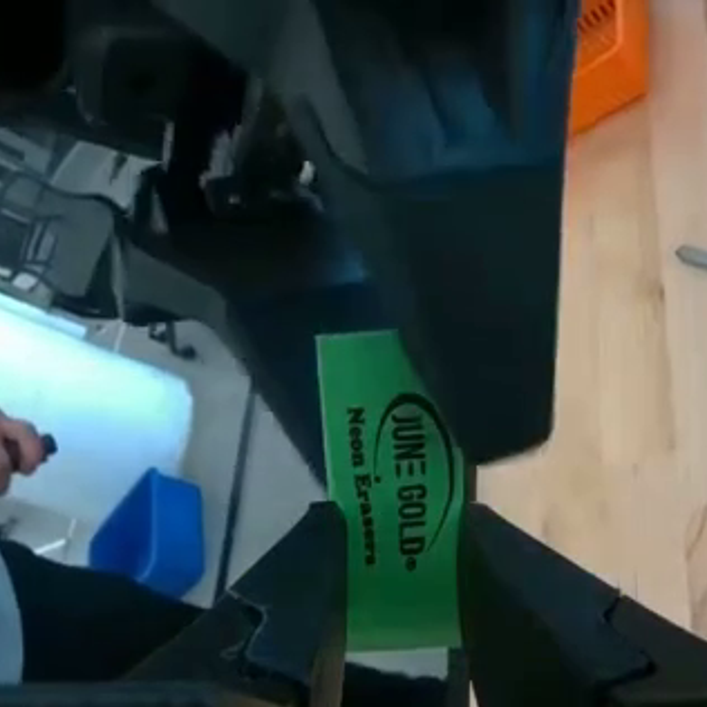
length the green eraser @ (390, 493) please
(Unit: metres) Estimated 0.048 m.
